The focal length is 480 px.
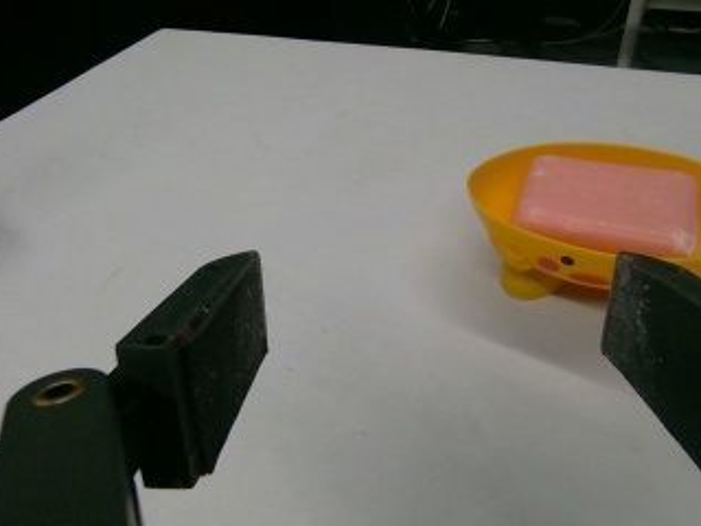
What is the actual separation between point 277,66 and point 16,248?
28.0cm

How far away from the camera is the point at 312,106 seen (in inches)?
16.64

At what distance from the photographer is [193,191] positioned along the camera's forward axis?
1.221ft

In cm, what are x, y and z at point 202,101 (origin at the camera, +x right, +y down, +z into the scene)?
(-14.0, -15.4, 47.0)

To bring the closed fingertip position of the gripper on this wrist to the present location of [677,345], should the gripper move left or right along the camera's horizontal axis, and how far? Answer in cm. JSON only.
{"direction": "right", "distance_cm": 3.5}

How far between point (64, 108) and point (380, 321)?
45.5 cm

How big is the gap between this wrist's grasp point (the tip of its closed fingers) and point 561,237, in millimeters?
115

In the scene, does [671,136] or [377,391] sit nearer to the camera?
[377,391]

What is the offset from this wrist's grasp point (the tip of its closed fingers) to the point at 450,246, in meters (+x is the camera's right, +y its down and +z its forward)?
(0.040, -0.016, 0.167)

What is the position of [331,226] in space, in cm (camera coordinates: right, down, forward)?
(-1.1, -2.4, 31.3)

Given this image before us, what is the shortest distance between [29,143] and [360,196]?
35.9 centimetres

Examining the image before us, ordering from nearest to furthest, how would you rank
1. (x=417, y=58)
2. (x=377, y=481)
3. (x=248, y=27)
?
(x=377, y=481)
(x=417, y=58)
(x=248, y=27)

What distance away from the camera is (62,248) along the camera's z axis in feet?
1.19

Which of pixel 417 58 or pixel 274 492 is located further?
pixel 417 58

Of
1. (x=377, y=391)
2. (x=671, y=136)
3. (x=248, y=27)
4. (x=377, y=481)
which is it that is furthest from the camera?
(x=248, y=27)

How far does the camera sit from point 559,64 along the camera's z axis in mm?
388

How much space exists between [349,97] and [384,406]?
0.959ft

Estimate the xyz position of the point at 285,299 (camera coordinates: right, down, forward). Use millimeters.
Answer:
(-36, 21, 280)

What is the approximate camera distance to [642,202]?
19.4 cm

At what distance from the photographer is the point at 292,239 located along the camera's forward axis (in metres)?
0.31

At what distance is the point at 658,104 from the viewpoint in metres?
0.33

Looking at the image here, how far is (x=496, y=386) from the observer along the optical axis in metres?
0.21

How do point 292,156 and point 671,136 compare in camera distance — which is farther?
point 292,156

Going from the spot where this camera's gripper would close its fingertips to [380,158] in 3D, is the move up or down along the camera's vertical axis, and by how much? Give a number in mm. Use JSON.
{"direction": "up", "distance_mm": 83}

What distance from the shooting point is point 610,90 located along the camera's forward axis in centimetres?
34.9

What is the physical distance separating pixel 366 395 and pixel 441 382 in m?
0.04

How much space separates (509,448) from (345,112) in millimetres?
301
